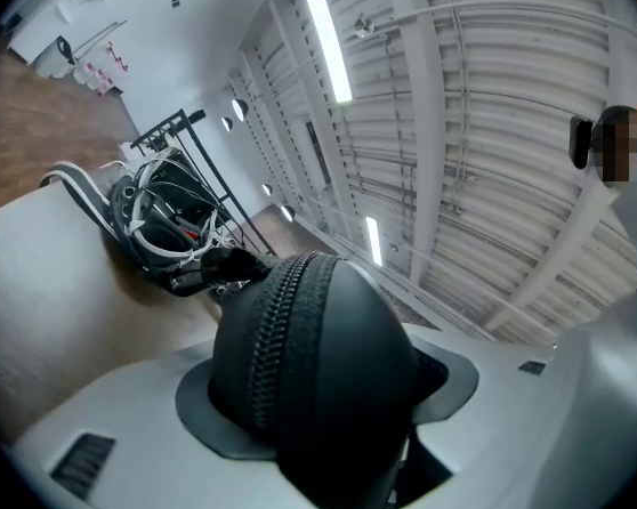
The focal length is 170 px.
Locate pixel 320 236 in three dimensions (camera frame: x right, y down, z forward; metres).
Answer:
(0.047, -0.537, 5.204)

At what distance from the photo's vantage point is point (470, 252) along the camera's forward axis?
1934 millimetres

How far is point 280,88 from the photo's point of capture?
2.671 metres

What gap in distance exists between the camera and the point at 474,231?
66.75 inches

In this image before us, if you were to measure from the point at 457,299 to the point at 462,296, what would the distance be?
0.726 ft

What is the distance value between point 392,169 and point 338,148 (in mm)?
1141

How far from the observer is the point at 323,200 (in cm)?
421.6

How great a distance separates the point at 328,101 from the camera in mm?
2118

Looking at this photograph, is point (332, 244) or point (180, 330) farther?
point (332, 244)

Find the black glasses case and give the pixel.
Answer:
(313, 372)

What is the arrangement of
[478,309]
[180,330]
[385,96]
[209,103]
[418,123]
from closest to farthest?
[180,330] → [418,123] → [385,96] → [478,309] → [209,103]

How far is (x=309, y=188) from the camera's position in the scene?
4753 mm

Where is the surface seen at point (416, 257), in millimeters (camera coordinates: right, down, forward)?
(1582, 72, 2575)

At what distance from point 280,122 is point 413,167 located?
342.0 cm

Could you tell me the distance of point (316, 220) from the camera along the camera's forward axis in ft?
16.698

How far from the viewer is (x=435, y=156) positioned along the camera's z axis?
1.326 metres

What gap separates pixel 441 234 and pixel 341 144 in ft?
7.315

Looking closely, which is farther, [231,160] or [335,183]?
[231,160]
